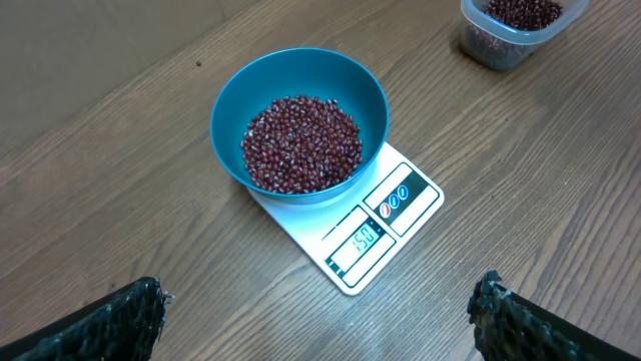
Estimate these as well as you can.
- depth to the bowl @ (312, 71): 14.0 in
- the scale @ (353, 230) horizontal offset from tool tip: right: 1.3 in
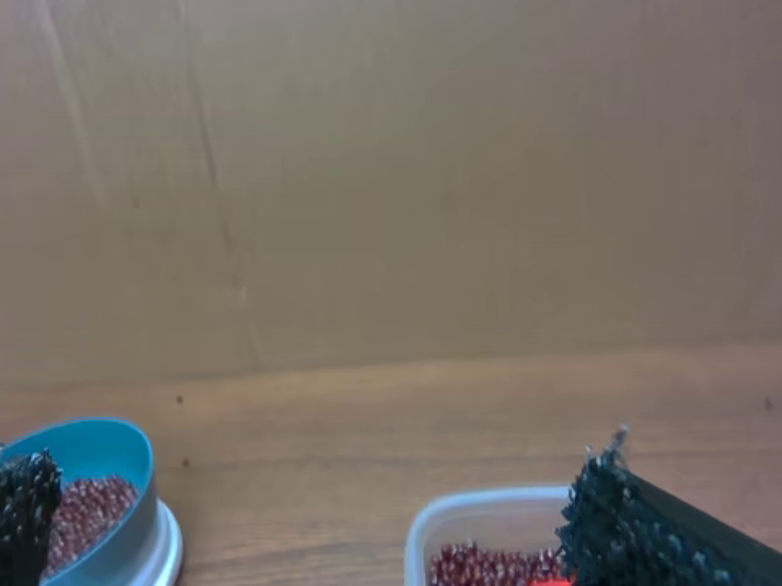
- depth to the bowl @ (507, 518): 13.9 in
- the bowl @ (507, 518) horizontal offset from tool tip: right: 4.9 in
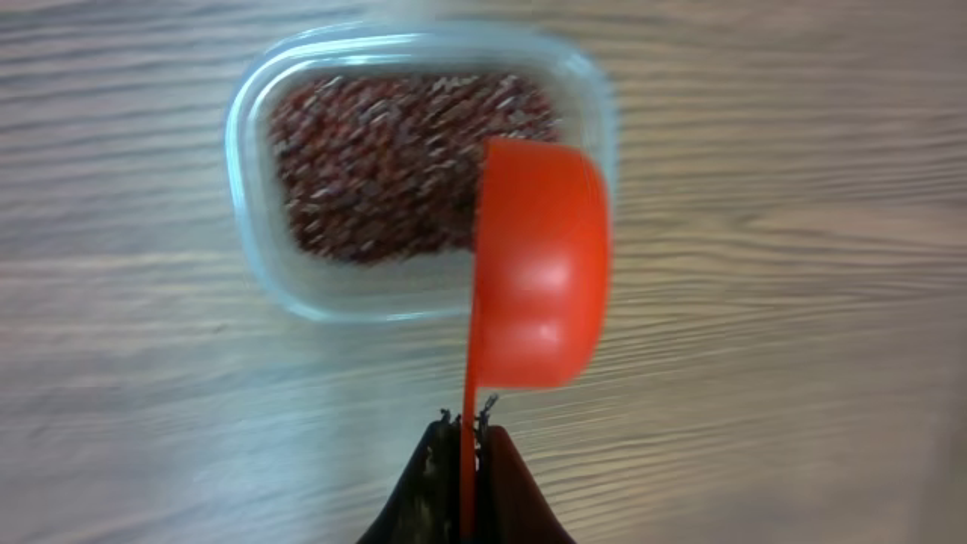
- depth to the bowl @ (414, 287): 10.1 in
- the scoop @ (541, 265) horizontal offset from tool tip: right: 0.5 in
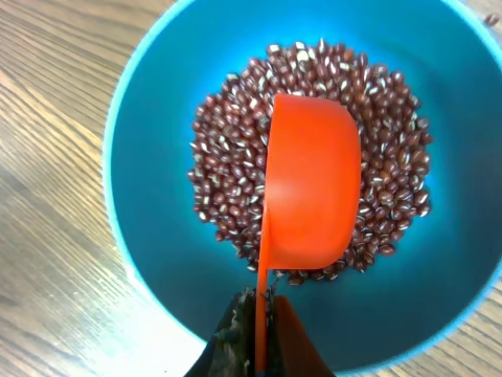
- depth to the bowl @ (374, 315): 6.1 in
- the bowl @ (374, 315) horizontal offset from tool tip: right: 1.9 in
